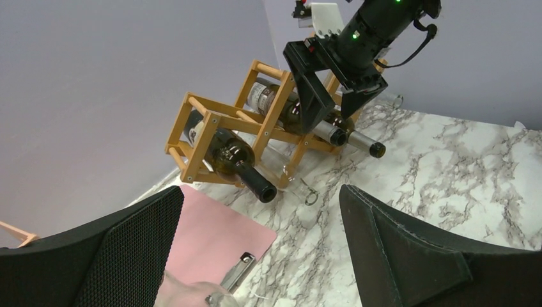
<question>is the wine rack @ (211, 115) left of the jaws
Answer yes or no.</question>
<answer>Yes</answer>
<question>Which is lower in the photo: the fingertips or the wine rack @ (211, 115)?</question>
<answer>The fingertips</answer>
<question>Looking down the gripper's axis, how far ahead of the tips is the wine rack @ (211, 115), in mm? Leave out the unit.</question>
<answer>241</answer>
